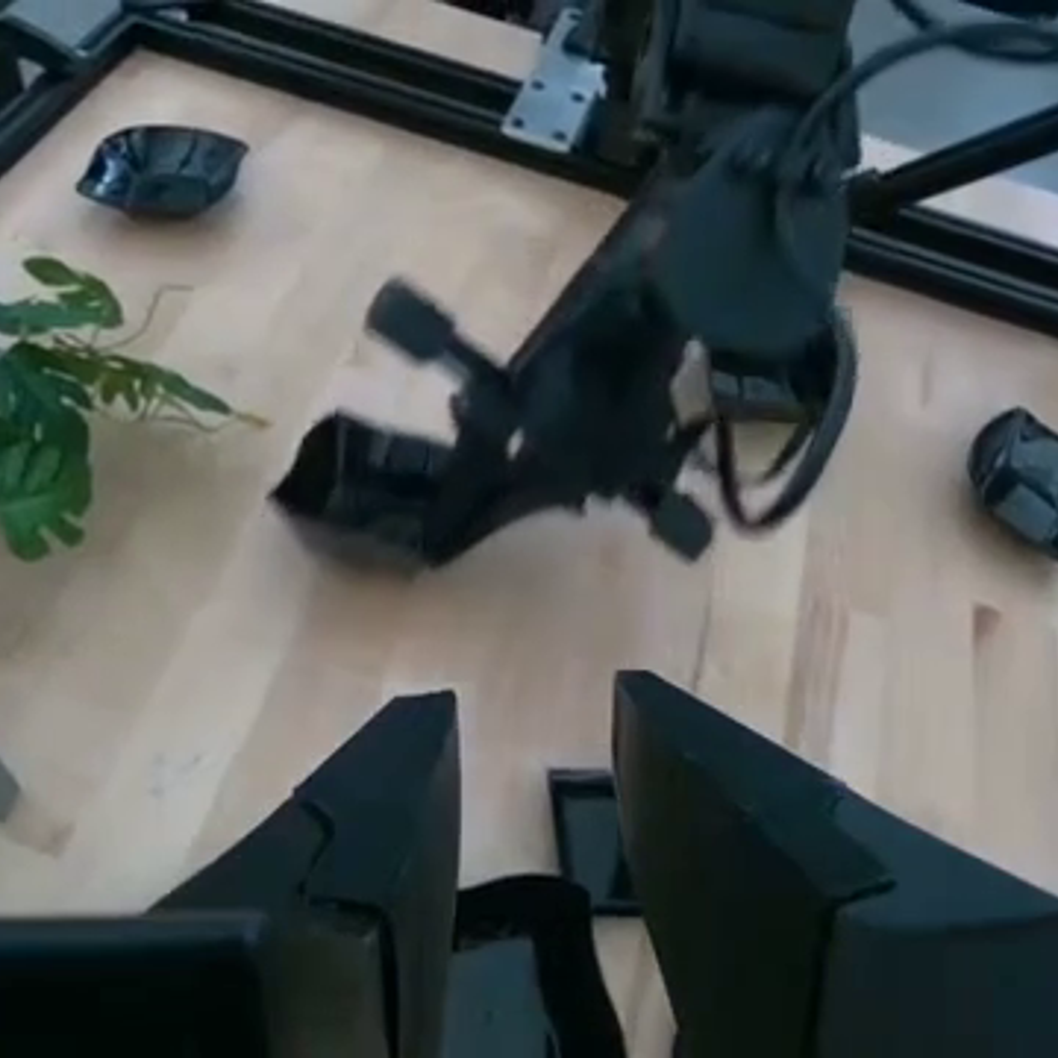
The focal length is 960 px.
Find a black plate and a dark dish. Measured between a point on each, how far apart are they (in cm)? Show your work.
Black plate: pixel (577, 833), depth ≈ 41.1 cm
Dark dish: pixel (360, 495), depth ≈ 44.6 cm
Offset across the image ≈ 17.7 cm
Depth offset = 44.6 − 41.1 = 3.5 cm
Straight-line distance = √(offset across the image² + depth offset²) = √(17.7² + 3.5²) = 18.0 cm
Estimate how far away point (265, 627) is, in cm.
45.0
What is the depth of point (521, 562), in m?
0.490
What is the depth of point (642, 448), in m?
0.371
